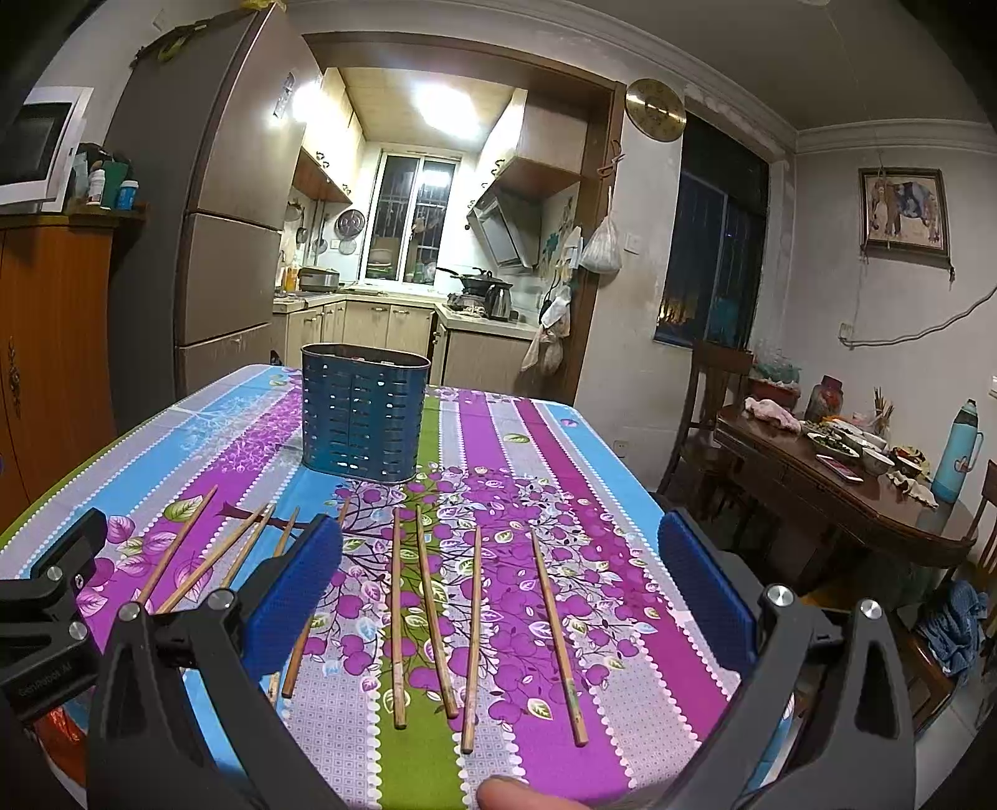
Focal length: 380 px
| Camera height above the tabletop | 23.6 cm |
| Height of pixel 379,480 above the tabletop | 0.0 cm |
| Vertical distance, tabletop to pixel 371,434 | 6.0 cm |
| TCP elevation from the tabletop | 16.2 cm |
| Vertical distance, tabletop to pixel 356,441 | 4.7 cm |
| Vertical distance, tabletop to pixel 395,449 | 4.4 cm |
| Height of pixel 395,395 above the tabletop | 10.8 cm |
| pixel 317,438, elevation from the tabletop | 4.2 cm |
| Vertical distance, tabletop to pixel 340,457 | 2.4 cm |
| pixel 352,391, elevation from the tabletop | 10.6 cm |
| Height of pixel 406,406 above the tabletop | 9.5 cm |
